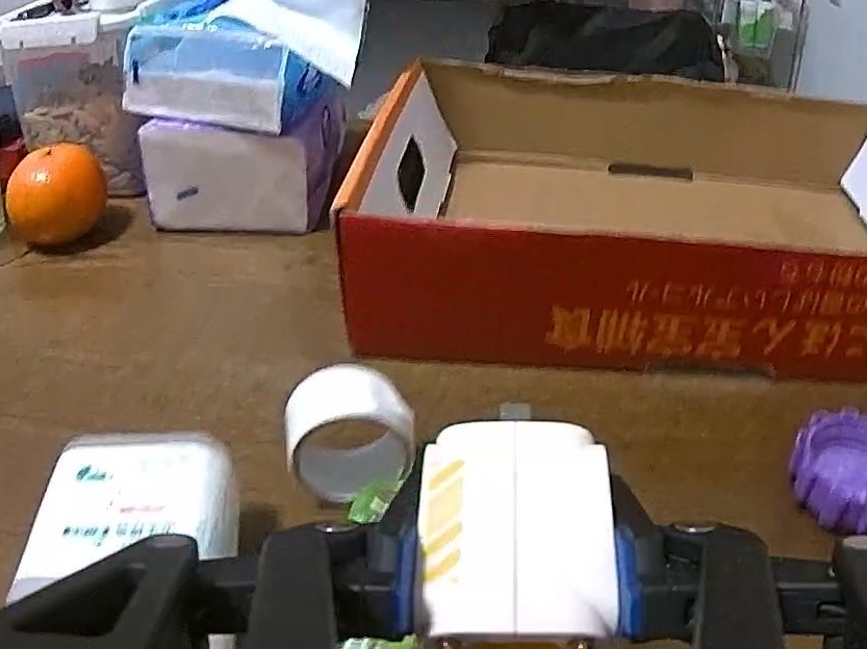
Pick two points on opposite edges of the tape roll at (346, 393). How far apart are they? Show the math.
Physical size ~ 4.4 cm
Edges: (285, 436), (413, 431)
Size in the image = sqrt((413 - 285)**2 + (436 - 431)**2) = 128 px
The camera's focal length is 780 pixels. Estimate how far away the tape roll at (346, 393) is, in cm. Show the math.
Depth = focal length * physical size / size in the image = 780 * 4.4 / 128 = 26.8 cm
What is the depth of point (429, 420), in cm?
31.6
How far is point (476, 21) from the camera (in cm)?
395.3
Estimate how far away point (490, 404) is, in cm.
32.7
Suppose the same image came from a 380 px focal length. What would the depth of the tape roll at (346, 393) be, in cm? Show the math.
Depth = focal length * physical size / size in the image = 380 * 4.4 / 128 = 13.1 cm
